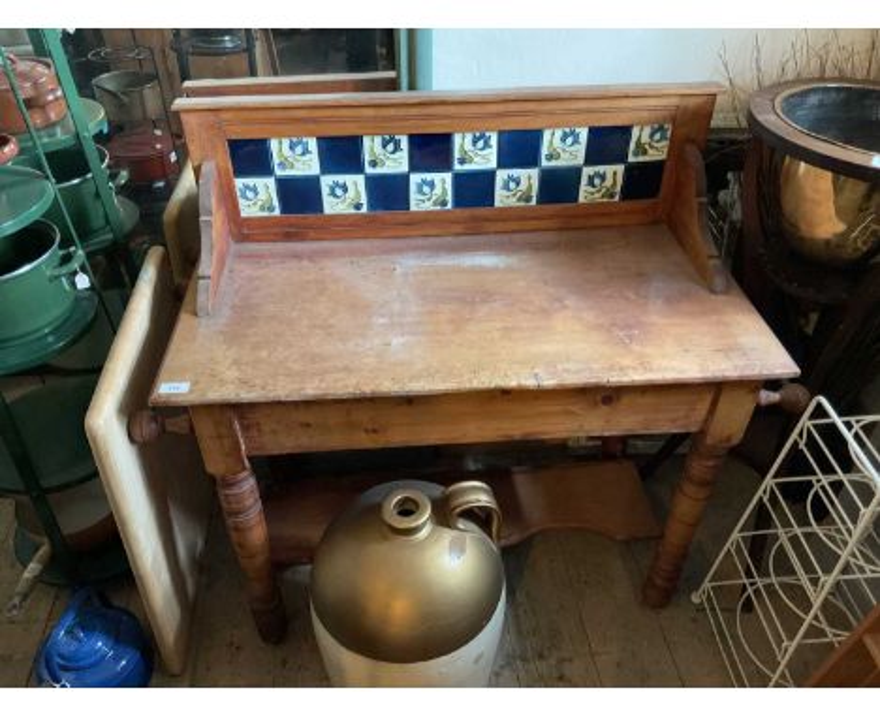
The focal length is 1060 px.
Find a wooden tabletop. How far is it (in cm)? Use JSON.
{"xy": [461, 320], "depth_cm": 197.9}
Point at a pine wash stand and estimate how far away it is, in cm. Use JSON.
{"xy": [455, 288], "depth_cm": 206.6}
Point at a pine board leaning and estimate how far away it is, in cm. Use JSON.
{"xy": [151, 470], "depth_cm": 214.1}
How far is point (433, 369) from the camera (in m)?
1.86
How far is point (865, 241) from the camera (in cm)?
200.5
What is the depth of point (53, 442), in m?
2.35
